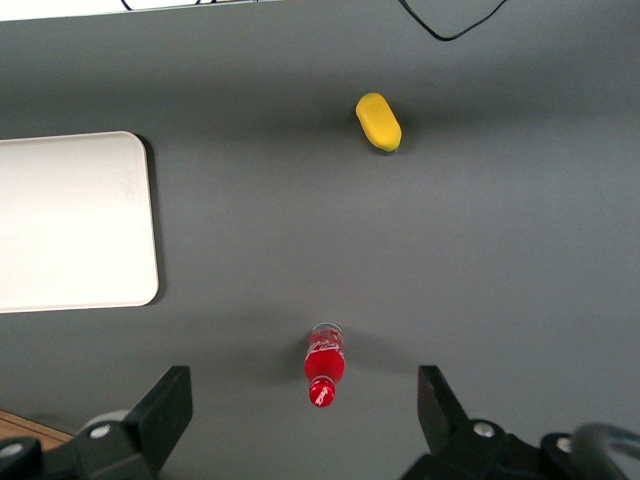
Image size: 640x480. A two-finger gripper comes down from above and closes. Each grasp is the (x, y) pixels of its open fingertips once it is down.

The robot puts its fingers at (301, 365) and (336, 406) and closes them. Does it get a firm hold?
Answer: Yes

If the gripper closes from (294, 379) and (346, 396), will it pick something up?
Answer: Yes

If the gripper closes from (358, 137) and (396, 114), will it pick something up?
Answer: Yes

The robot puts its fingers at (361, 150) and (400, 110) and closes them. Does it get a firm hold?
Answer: Yes

